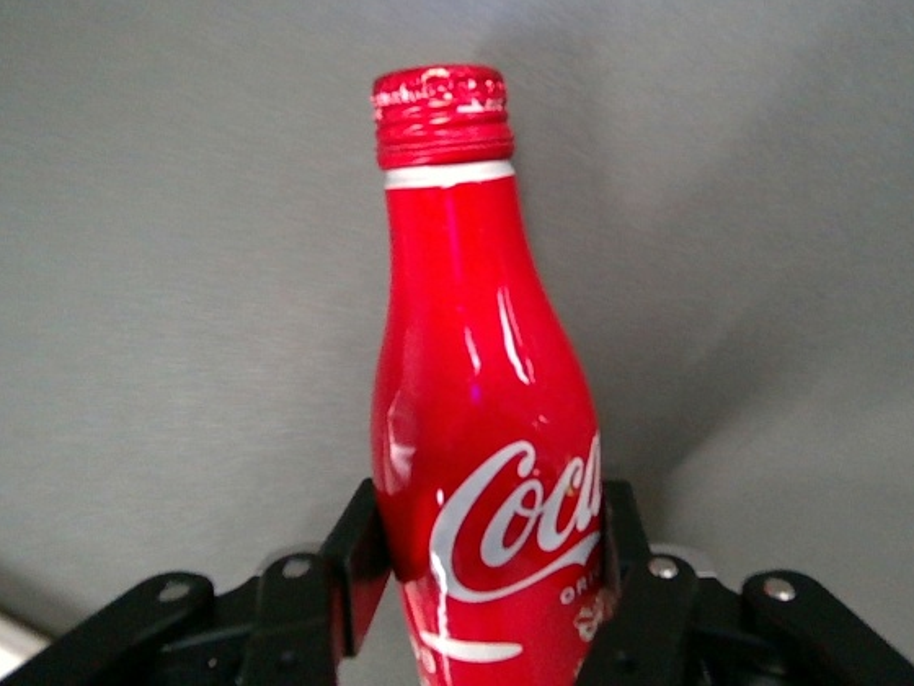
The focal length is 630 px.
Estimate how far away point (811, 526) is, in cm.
17.8
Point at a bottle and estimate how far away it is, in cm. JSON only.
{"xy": [485, 441], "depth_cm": 10.9}
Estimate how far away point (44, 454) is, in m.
0.182
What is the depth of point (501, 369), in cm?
11.1
